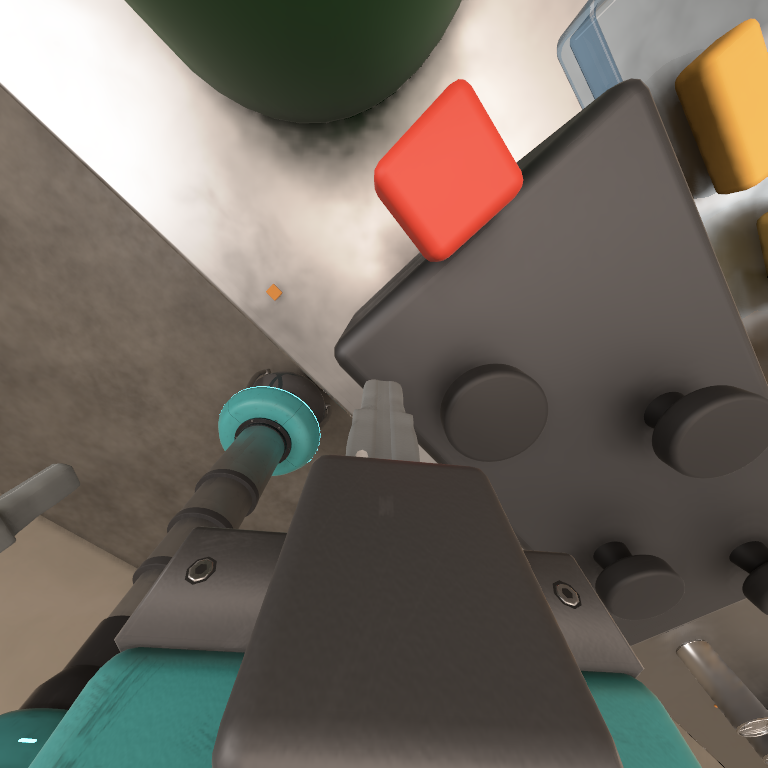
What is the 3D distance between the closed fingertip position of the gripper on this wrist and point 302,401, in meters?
0.873

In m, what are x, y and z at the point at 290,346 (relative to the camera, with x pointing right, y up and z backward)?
(-0.132, 0.053, -0.396)

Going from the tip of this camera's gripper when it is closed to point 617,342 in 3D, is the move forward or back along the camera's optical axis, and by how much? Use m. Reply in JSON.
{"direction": "forward", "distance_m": 0.046}

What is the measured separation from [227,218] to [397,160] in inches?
11.48

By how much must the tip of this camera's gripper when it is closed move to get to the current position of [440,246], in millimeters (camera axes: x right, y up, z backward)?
(32, 80, 16)

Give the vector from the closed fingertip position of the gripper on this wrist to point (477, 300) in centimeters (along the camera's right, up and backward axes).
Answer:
(6.8, 6.5, -3.3)

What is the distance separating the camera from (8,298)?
117.3 centimetres

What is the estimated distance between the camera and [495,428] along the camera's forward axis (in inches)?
7.45

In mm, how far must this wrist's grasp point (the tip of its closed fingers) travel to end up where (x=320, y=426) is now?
961

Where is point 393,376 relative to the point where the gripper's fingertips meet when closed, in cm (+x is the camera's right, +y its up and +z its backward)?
(0.9, 1.1, -5.4)

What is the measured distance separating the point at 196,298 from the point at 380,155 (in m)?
1.172

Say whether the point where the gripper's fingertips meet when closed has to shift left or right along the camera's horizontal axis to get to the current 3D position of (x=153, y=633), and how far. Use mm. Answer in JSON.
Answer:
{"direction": "left", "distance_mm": 33}

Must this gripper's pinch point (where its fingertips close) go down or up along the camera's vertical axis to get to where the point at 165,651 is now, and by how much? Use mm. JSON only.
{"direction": "down", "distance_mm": 33}

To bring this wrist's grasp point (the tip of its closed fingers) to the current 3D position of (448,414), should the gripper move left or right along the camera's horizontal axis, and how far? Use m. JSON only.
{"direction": "right", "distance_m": 0.044}

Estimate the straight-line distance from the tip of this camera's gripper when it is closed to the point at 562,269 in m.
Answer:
0.153

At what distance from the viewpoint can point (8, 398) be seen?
134.1 cm

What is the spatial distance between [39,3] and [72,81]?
57 mm

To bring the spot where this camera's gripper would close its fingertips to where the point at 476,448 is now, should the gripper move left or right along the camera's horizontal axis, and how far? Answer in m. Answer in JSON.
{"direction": "right", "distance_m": 0.065}

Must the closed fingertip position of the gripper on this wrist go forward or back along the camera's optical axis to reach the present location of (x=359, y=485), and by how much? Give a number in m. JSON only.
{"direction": "back", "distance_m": 0.125}

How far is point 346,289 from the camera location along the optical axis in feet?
1.209
